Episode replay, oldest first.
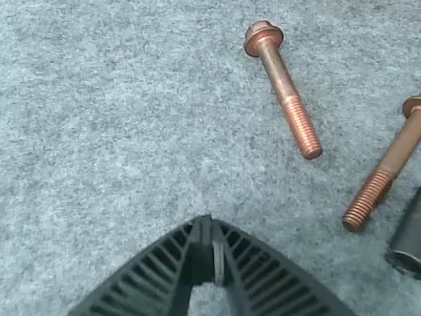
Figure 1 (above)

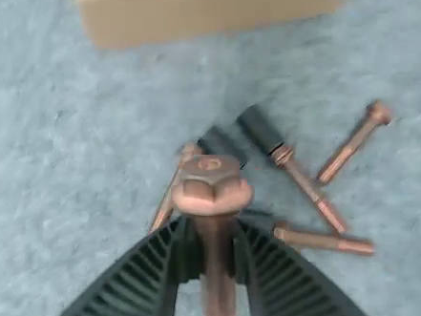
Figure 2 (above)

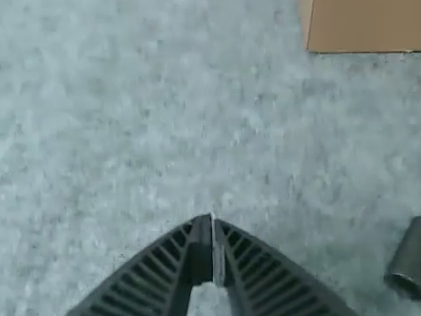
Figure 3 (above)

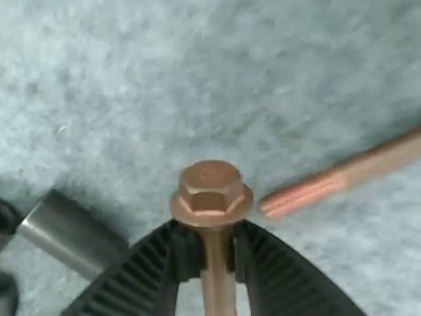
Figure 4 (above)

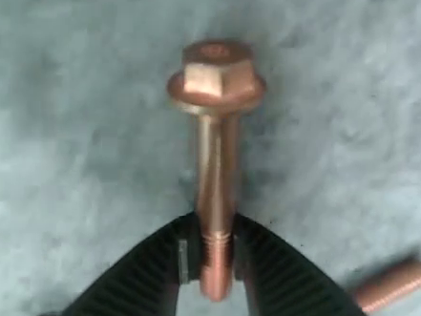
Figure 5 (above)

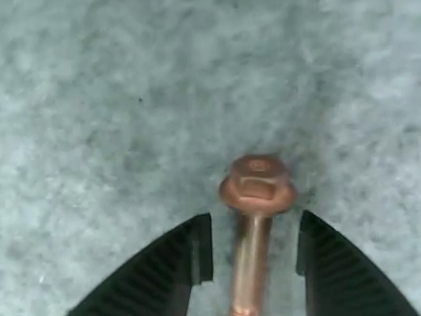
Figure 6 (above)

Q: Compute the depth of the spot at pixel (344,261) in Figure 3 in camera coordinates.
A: around 7.8 inches
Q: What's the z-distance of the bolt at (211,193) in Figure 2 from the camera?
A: around 4.9 inches
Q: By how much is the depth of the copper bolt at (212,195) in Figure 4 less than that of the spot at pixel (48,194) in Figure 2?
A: 7.3 inches
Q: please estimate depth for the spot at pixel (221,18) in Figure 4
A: around 5.4 inches
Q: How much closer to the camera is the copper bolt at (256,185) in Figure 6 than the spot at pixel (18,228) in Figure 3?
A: 4.5 inches
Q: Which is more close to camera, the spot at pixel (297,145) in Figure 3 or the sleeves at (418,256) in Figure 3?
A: the sleeves at (418,256) in Figure 3
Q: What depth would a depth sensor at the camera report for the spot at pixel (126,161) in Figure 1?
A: around 7.7 inches
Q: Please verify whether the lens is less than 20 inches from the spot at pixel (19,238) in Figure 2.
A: yes
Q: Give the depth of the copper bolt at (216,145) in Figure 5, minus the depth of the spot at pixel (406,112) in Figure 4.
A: -2.1 inches
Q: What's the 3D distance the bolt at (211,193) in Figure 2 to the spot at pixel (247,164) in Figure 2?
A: around 7.4 inches
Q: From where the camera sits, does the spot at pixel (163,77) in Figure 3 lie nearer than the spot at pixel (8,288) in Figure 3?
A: no
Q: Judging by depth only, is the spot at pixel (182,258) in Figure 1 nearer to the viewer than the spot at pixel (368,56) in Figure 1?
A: yes
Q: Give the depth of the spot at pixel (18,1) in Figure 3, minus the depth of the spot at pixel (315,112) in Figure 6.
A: 8.6 inches
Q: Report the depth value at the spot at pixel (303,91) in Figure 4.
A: around 5.7 inches
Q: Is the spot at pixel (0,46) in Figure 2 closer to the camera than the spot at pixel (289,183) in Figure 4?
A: no
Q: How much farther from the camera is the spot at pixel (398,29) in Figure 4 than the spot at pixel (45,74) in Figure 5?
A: 1.4 inches
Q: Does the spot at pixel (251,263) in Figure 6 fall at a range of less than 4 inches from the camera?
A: no
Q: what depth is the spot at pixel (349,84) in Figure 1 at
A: around 8.4 inches
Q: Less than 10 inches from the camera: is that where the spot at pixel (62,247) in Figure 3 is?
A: yes
